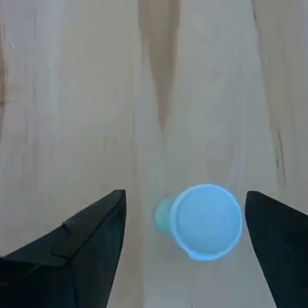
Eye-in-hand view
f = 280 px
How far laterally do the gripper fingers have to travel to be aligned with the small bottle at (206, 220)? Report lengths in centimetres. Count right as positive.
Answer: 0.4
